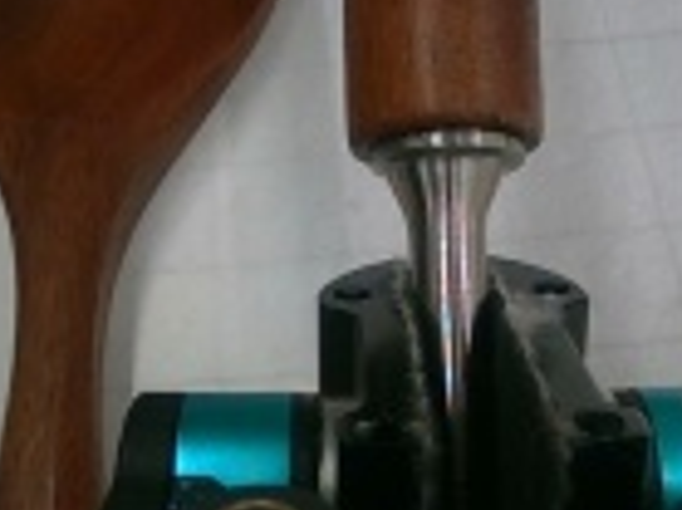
Is the camera more than 200 millimeters away from the thin metal shaft? (yes/no) Answer: No.
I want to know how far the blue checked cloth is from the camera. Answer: Not in the image.
Who's closer to the camera, the spot at 630,198 or the spot at 17,345? Answer: The spot at 17,345.
